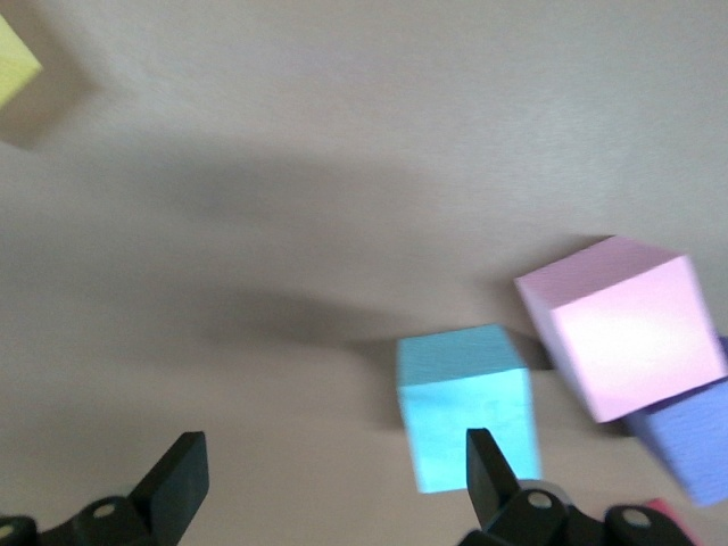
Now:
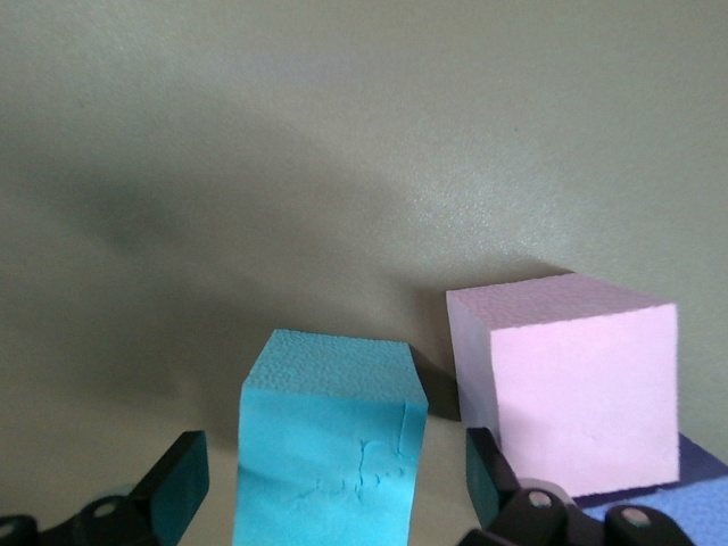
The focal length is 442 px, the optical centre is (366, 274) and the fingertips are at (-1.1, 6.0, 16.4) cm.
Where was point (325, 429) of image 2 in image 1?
[460, 400]
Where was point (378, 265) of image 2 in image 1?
[459, 273]
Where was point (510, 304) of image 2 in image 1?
[564, 281]
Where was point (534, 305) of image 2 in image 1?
[582, 278]
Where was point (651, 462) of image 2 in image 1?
[700, 367]
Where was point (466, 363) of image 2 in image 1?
[544, 329]
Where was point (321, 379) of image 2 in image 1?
[447, 368]
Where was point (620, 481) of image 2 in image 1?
[681, 386]
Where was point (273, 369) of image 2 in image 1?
[413, 371]
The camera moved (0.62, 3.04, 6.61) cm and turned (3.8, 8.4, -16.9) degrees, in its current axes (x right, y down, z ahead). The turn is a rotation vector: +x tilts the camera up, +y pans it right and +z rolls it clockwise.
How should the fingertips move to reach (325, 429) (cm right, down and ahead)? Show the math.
Match in image 1: (460, 400)
Lens distortion: small
Without the rotation = (460, 400) rotated by (-3.8, -8.4, 16.9) degrees = (351, 443)
Disparity in x = 351 - 325 = 26 px
Pixels from centre = 351 - 366 = -15 px
Depth = (focal length · move right - pixels from centre · move ahead) / disparity = (442 · 0.62 - (-15) · 6.61) / 26 = (274.04 - (-99.15)) / 26 = 373.19 / 26 = 14.4 cm
Right of the camera = (x - centre x) · depth / focal length = (325 - 366) · 14.4 / 442 = -1.3 cm
Down from the camera = (y - centre y) · depth / focal length = (429 - 274) · 14.4 / 442 = 5.0 cm
From the fingertips = (right, down, depth) - fingertips = (-1.3, 5.0, 14.4) - (-1.1, 6.0, 16.4) = (-0.2, -1.0, -2.0) cm
If I closed now, would that point be between the fingertips? maybe
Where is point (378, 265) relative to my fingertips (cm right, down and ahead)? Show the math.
Match in image 1: (459, 273)
Lens distortion: small
Without the rotation = (459, 273) rotated by (-3.8, -8.4, 16.9) degrees = (386, 319)
Disparity in y = 319 - 265 = 54 px
Pixels from centre = 319 - 274 = 45 px
Depth = (focal length · move down - pixels from centre · move ahead) / disparity = (442 · 3.04 - 45 · 6.61) / 54 = (1343.68 - 297.45) / 54 = 1046.23 / 54 = 19.4 cm
Right of the camera = (x - centre x) · depth / focal length = (378 - 366) · 19.4 / 442 = 0.5 cm
Down from the camera = (y - centre y) · depth / focal length = (265 - 274) · 19.4 / 442 = -0.4 cm
From the fingertips = (right, down, depth) - fingertips = (0.5, -0.4, 19.4) - (-1.1, 6.0, 16.4) = (1.6, -6.4, 3.0) cm
If I closed now, would that point be between the fingertips? no
